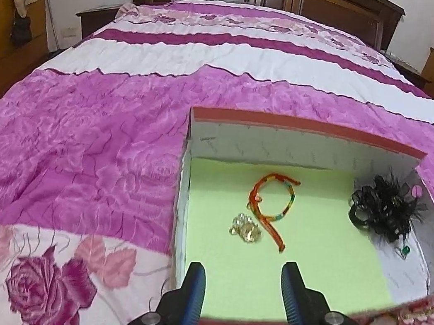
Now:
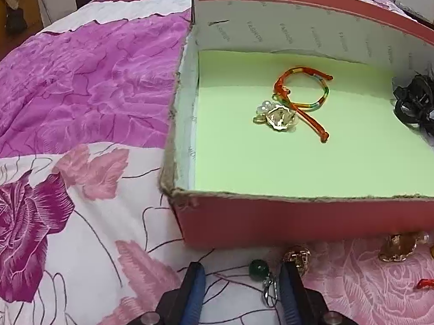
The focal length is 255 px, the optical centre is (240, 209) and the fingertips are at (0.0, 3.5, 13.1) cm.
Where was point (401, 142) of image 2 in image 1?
[348, 245]
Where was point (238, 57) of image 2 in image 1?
[223, 165]
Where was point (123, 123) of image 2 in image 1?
[130, 223]
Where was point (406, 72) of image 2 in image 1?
[368, 174]
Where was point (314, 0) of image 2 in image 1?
[291, 124]
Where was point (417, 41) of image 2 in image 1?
[380, 150]
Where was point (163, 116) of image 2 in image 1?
[161, 220]
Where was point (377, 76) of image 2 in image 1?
[341, 179]
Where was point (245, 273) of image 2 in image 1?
out of view
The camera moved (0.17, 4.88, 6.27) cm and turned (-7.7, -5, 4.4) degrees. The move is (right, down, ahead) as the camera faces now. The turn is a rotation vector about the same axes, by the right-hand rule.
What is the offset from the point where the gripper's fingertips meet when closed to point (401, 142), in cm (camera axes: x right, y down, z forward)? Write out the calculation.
Same point in image 1: (348, 245)
Lens distortion: too large to triangulate
Depth ≈ 16.9 cm
Right of the camera ≈ 12.8 cm
Down from the camera ≈ -5.3 cm
From the fingertips = (right, down, depth) - fingertips = (12.8, -5.3, 16.9) - (0.0, 3.5, 13.1) = (12.8, -8.8, 3.8) cm
Between the fingers? no
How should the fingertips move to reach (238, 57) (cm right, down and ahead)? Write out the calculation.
Same point in image 1: (223, 165)
Lens distortion: too large to triangulate
Depth ≈ 18.3 cm
Right of the camera ≈ -0.2 cm
Down from the camera ≈ -12.5 cm
From the fingertips = (right, down, depth) - fingertips = (-0.2, -12.5, 18.3) - (0.0, 3.5, 13.1) = (-0.2, -16.0, 5.2) cm
Between the fingers? no
